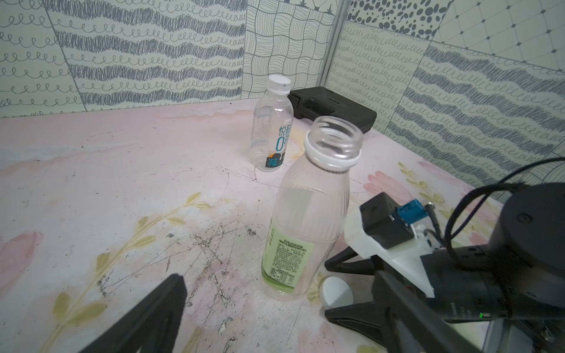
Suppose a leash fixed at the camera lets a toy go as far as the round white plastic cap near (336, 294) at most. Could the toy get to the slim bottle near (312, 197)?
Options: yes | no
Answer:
yes
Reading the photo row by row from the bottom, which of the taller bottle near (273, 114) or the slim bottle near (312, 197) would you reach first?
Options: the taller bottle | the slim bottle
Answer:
the slim bottle
